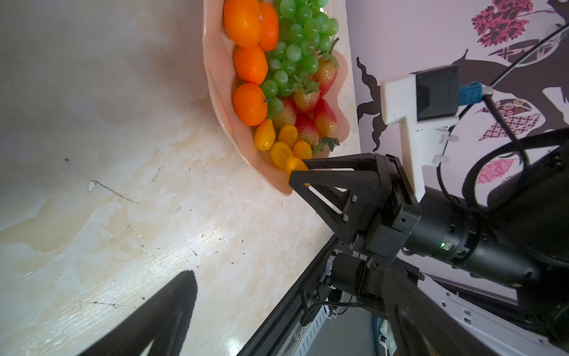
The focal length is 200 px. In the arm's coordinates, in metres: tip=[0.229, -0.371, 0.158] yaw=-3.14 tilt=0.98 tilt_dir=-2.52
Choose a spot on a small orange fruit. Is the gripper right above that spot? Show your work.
Small orange fruit: at (249, 100)
Going straight down, the gripper lands at: (169, 233)
Offset right in the picture ≈ 0.061 m
Offset up in the picture ≈ 0.125 m
Picture right, in the arm's axes = (cos(yaw), sin(yaw)) = (cos(-3.14), sin(-3.14)) = (-1.000, -0.002)
Picture up, in the arm's axes = (-sin(yaw), cos(yaw)) = (0.002, -1.000)
Move = offset right · picture right + offset up · picture up = 0.061 · (-1.000, -0.002) + 0.125 · (0.002, -1.000) = (-0.061, -0.125) m
Target = tip + move = (0.229, -0.371) + (-0.061, -0.125) = (0.168, -0.496) m
Length of the move = √((-0.061)² + (-0.125)²) = 0.139 m
Lined up (within 0.02 m)? 0.139 ≥ 0.02, so no
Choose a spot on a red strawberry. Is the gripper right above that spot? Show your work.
Red strawberry: at (305, 125)
Going straight down, the gripper lands at: (169, 233)
Offset right in the picture ≈ 0.156 m
Offset up in the picture ≈ 0.117 m
Picture right, in the arm's axes = (cos(yaw), sin(yaw)) = (cos(-3.14), sin(-3.14)) = (-1.000, -0.002)
Picture up, in the arm's axes = (-sin(yaw), cos(yaw)) = (0.002, -1.000)
Move = offset right · picture right + offset up · picture up = 0.156 · (-1.000, -0.002) + 0.117 · (0.002, -1.000) = (-0.156, -0.117) m
Target = tip + move = (0.229, -0.371) + (-0.156, -0.117) = (0.073, -0.488) m
Length of the move = √((-0.156)² + (-0.117)²) = 0.195 m
Lined up (within 0.02 m)? 0.195 ≥ 0.02, so no
